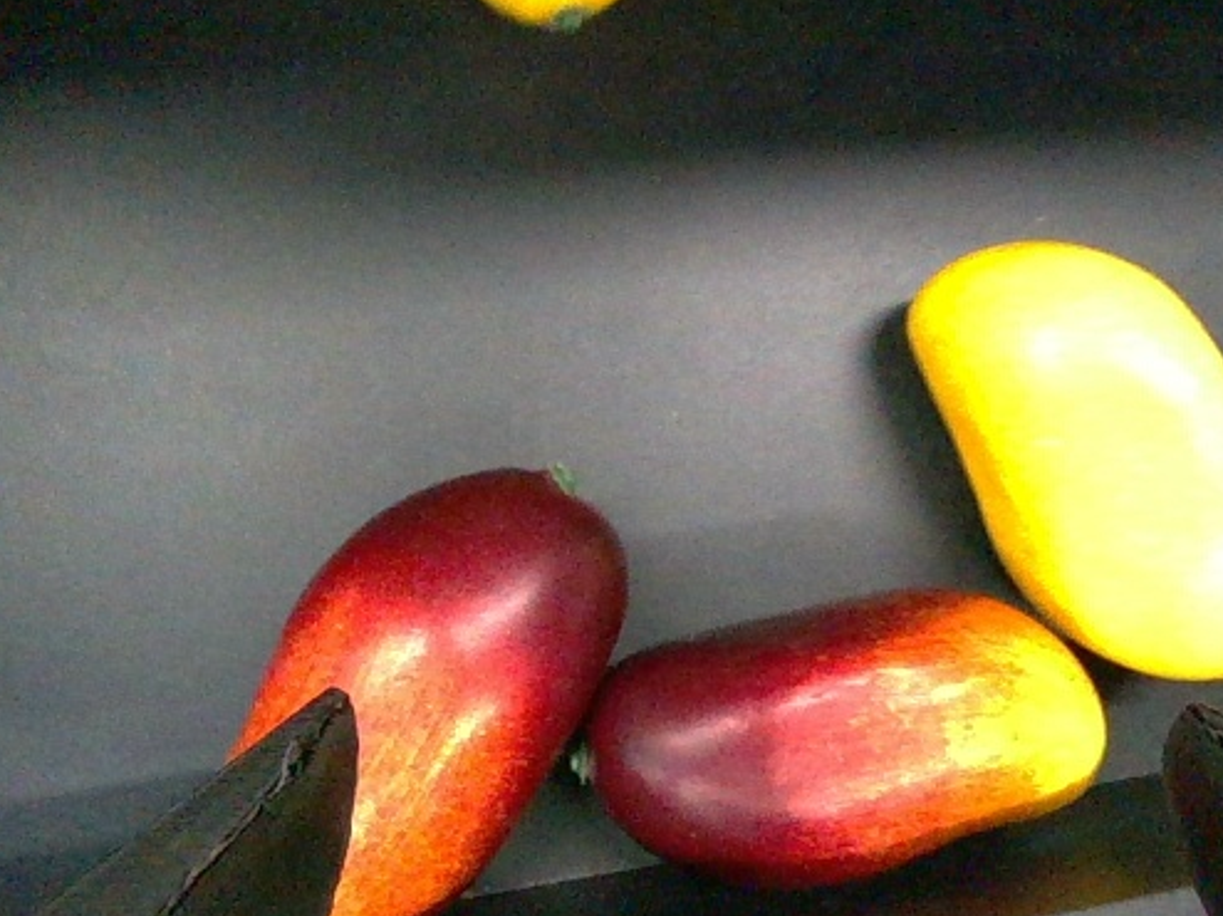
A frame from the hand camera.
Tip to tip, the red-and-yellow mango near [840, 736] measures about 113 millimeters.
Of the smooth yellow oval mango near [1112, 464] and the darker red mango near [444, 701], the camera is closer to the darker red mango.
For the red-and-yellow mango near [840, 736], the width is 58 millimeters.
